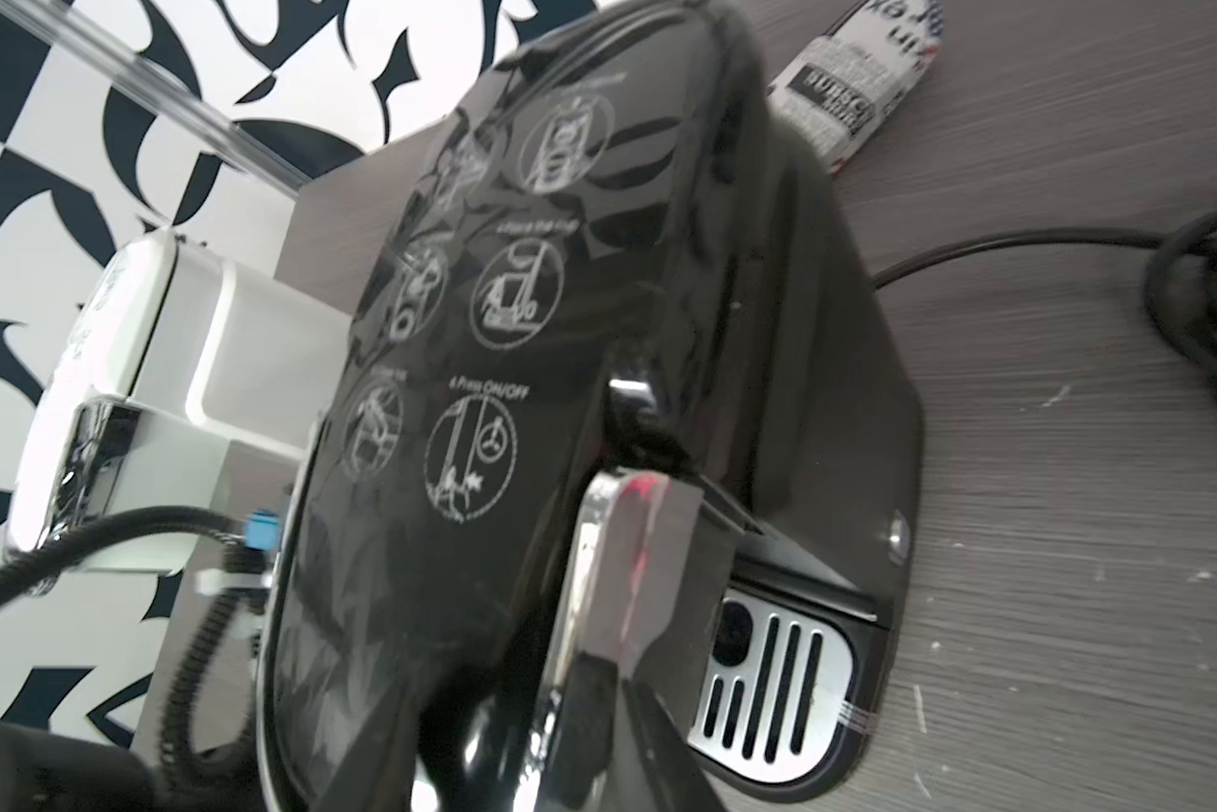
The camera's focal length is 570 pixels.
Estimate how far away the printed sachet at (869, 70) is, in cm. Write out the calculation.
Physical span ≈ 5.2 cm
Edges: (831, 30), (900, 102)
Apparent span = √((900 - 831)² + (102 - 30)²) = 100 px
Depth = focal length × physical span / apparent span = 570 × 5.2 / 100 = 29.6 cm
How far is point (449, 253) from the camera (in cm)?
15.1
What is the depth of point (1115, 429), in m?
0.22
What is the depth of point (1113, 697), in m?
0.20
